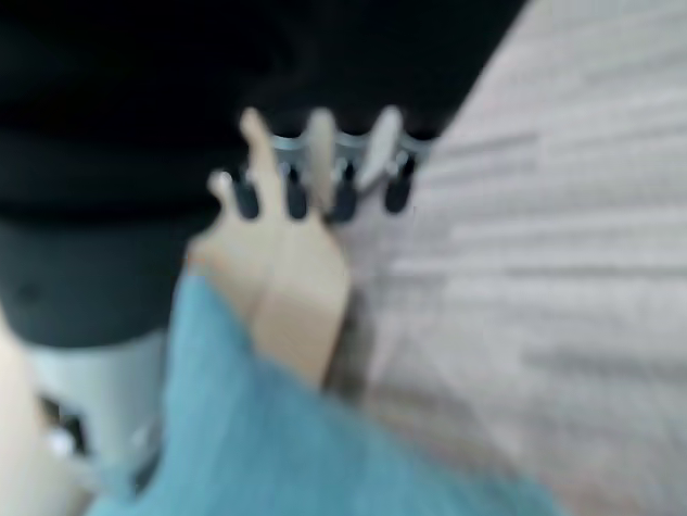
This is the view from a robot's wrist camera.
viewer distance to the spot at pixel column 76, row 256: 73 millimetres.
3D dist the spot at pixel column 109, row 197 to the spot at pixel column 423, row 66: 65 millimetres.
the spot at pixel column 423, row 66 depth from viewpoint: 67 millimetres.
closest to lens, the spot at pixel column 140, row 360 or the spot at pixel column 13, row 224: The spot at pixel column 13, row 224.
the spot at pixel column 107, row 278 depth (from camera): 81 millimetres.
